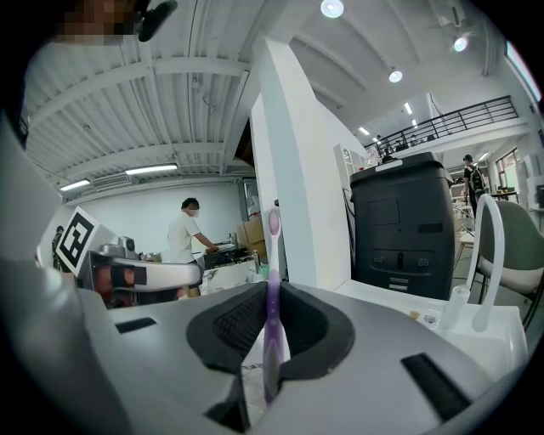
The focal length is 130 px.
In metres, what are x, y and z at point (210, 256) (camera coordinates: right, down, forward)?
(-0.712, 0.435, 1.331)

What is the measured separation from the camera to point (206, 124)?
183.3 cm

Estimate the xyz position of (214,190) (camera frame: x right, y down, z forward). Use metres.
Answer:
(-1.764, -0.810, 3.605)

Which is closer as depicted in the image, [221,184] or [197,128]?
[197,128]

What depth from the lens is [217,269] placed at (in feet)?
3.079

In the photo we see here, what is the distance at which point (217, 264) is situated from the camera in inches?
52.50

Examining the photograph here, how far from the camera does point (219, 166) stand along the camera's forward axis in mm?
3241

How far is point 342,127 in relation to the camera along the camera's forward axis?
7.864 feet

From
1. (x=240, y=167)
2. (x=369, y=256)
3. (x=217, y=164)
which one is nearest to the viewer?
(x=369, y=256)

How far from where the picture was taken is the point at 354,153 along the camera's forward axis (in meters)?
2.015

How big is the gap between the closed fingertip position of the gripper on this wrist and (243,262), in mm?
1033

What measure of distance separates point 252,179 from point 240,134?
84.8 cm

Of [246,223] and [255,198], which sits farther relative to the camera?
[255,198]

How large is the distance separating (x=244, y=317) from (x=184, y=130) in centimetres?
288.9

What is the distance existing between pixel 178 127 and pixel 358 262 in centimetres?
302.7

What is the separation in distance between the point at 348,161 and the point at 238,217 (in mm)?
3157

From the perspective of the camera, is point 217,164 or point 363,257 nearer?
point 363,257

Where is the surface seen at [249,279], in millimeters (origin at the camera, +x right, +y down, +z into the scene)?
(-211, 547, 1052)

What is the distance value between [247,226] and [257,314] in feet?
4.683

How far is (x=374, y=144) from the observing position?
428.5cm

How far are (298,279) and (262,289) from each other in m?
0.527

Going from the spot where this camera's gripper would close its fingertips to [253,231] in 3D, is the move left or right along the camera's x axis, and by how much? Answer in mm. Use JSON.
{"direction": "left", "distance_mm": 226}

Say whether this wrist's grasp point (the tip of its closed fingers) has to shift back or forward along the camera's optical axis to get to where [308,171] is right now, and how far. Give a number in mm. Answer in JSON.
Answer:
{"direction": "forward", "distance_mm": 361}

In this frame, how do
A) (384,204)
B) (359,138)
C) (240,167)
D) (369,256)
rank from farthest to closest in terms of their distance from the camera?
(359,138) → (240,167) → (369,256) → (384,204)

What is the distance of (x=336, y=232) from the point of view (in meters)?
0.513

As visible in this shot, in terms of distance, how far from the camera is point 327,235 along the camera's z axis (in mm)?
486

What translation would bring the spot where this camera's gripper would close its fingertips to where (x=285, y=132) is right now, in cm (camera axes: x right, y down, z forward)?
(5.9, -43.1, 40.3)
